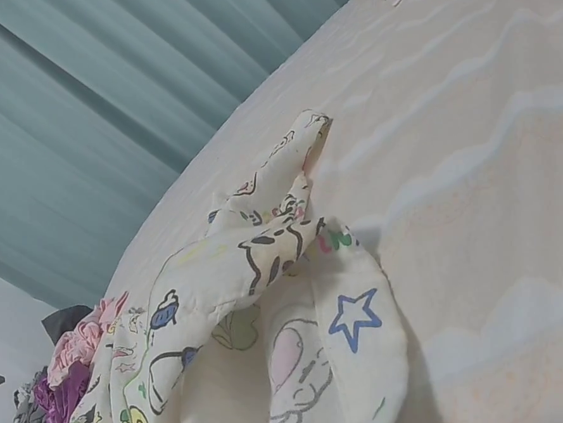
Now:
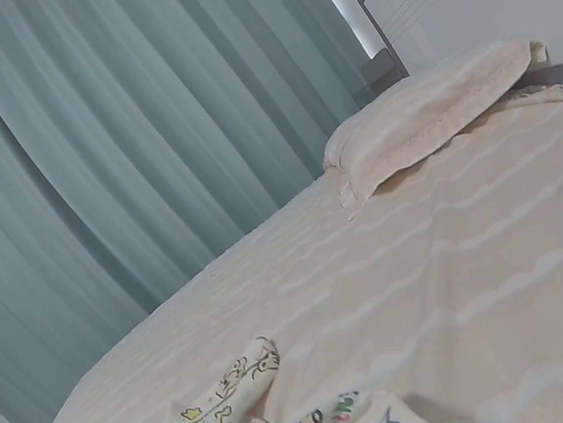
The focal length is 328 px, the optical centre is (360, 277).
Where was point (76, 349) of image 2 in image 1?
[118, 226]
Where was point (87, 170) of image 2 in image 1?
[96, 42]
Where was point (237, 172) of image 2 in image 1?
[258, 12]
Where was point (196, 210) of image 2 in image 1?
[217, 59]
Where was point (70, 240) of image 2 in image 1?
[92, 117]
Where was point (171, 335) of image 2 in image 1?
[208, 169]
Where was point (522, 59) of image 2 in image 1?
out of view
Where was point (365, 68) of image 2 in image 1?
out of view
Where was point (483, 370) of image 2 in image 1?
out of view
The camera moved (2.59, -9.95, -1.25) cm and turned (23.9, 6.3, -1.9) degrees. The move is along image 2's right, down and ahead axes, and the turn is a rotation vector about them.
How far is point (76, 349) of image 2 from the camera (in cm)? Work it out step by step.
Same point in image 1: (118, 226)
Lens distortion: too large to triangulate
Estimated depth ≈ 147.3 cm
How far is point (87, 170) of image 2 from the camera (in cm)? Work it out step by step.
Same point in image 1: (96, 42)
Lens distortion: too large to triangulate
Estimated depth ≈ 116.8 cm
